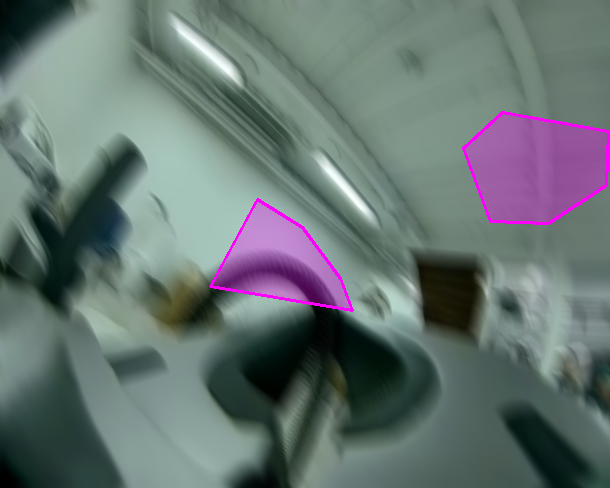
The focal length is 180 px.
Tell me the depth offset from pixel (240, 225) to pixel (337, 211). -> Just about 2.6 feet.
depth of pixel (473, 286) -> It's roughly 7.3 feet from the lens.
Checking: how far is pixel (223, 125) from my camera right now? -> Roughly 6.8 feet from the viewpoint.
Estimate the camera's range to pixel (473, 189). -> Its depth is about 4.3 feet.
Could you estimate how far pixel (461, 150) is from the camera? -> Roughly 3.5 feet.
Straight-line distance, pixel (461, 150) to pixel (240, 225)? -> It's about 9.8 feet.
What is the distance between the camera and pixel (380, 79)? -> Looks like 3.2 feet.
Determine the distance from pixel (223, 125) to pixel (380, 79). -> 6.9 feet or so.
